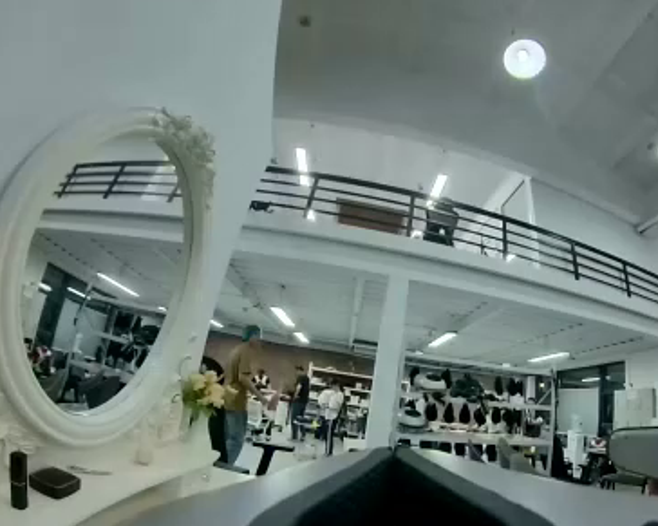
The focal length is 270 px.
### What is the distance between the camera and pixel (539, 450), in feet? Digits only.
6.7

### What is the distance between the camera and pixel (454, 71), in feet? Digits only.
10.9

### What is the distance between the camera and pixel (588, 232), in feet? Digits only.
11.2

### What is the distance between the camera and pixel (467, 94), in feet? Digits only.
11.4

